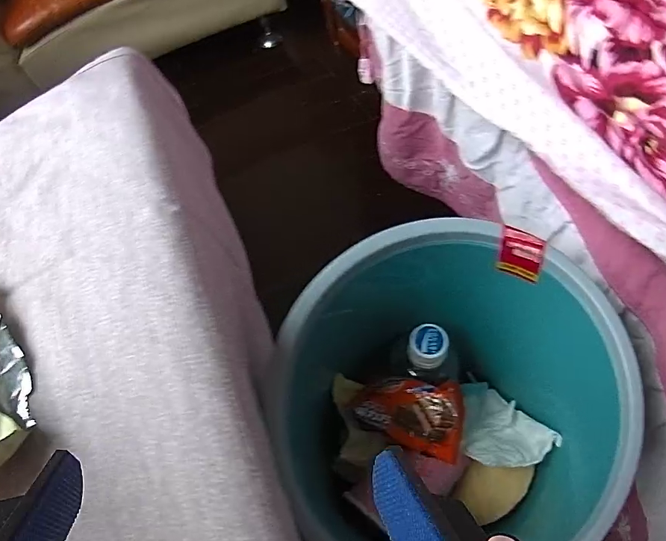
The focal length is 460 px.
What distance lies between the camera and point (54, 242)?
254mm

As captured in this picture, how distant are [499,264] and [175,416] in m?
0.228

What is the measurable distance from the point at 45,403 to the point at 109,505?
0.071 m

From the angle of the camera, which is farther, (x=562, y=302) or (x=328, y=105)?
(x=328, y=105)

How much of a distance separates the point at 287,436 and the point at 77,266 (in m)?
0.160

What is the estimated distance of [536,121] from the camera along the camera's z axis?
1.033ft

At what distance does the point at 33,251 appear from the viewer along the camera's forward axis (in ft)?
0.835

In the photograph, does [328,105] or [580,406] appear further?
[328,105]

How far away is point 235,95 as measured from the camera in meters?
1.097

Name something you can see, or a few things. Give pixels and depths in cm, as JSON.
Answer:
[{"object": "teal bin", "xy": [572, 334], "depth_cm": 28.4}]

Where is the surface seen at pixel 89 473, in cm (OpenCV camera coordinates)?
(-11.5, 9.7, 18.2)

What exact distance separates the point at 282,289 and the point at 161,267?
24.37 inches

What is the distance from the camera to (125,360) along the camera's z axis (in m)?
0.209

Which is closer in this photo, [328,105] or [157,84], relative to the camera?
[157,84]

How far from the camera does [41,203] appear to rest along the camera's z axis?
27.8 cm

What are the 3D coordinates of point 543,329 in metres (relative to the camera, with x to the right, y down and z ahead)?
(0.156, 0.037, 0.309)

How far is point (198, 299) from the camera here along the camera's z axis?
0.224 meters

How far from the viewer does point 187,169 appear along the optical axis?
1.072 feet
